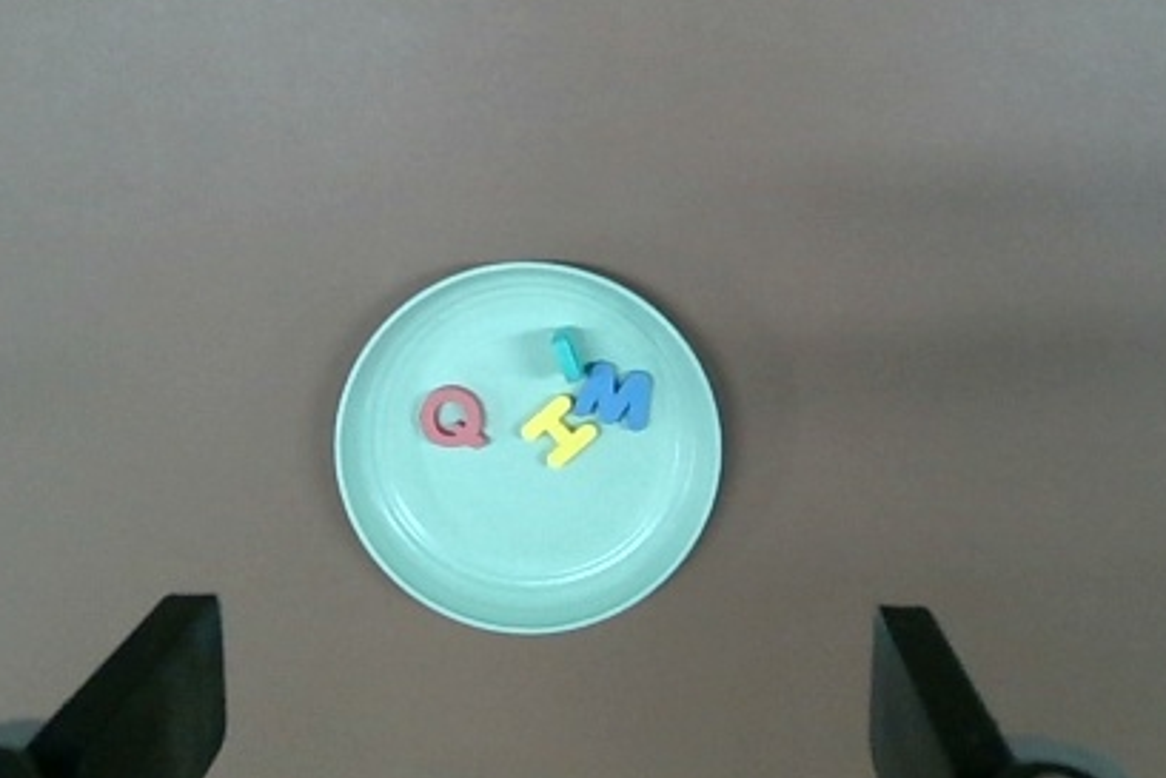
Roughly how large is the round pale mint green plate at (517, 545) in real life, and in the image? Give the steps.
Real size ~ 19.9 cm
Opposite edges: (337, 447), (719, 447)
Size in the image = 719 - 337 = 382 px
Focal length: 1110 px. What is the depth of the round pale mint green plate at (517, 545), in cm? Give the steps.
Distance = focal length * real size / size in the image = 1110 * 19.9 / 382 = 57.8 cm
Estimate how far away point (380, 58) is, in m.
0.571
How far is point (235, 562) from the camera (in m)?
0.603
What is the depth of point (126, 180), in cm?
57.5
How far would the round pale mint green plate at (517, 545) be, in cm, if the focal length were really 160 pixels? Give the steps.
Distance = focal length * real size / size in the image = 160 * 19.9 / 382 = 8.3 cm
